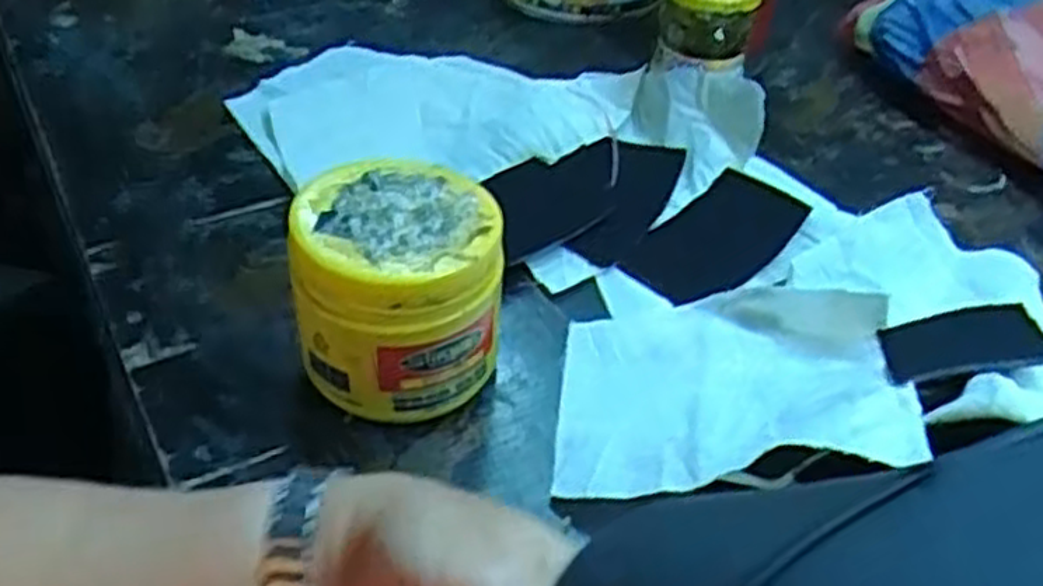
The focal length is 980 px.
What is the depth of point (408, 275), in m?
0.41
